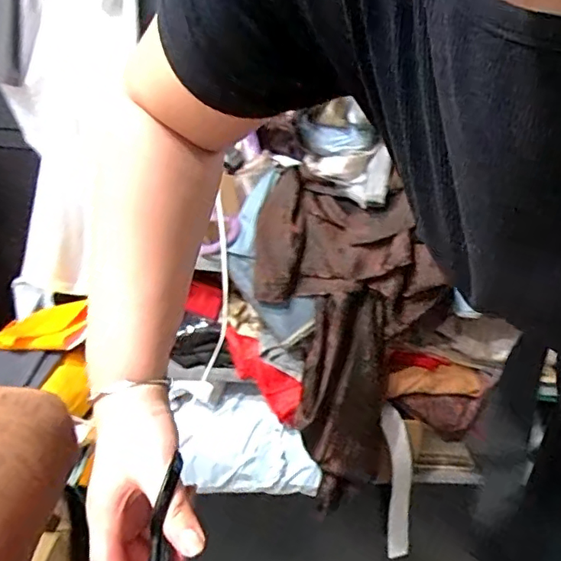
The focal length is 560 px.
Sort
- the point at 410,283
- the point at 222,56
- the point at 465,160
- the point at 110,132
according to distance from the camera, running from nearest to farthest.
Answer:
1. the point at 465,160
2. the point at 222,56
3. the point at 410,283
4. the point at 110,132

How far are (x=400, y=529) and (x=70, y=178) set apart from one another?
3.572ft

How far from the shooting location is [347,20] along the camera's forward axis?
9.78 inches

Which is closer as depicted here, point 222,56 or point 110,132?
point 222,56

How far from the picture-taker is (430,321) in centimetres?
121.1

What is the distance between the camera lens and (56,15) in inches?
44.06

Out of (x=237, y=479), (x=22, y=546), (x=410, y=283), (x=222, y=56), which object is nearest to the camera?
(x=222, y=56)

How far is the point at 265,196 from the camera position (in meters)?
1.09

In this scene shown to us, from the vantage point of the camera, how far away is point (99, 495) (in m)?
0.38

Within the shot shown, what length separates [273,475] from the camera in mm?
1162

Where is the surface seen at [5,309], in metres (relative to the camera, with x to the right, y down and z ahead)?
(-0.708, 0.076, 1.449)

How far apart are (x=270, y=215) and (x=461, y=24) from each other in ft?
2.85

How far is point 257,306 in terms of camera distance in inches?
42.09

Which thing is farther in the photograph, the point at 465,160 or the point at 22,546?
the point at 22,546

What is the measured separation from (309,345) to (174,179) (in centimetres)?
75.2

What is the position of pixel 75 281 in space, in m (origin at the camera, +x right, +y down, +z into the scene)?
(-0.462, 0.002, 1.265)

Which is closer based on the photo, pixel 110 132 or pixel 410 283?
pixel 410 283

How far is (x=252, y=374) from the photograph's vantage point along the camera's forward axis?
45.62 inches

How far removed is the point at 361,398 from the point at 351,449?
108 mm

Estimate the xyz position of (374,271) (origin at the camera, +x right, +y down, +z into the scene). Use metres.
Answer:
(0.172, -0.016, 1.028)

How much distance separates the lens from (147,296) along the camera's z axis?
0.41m

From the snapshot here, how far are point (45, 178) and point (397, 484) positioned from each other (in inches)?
39.50

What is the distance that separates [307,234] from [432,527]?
0.82 meters
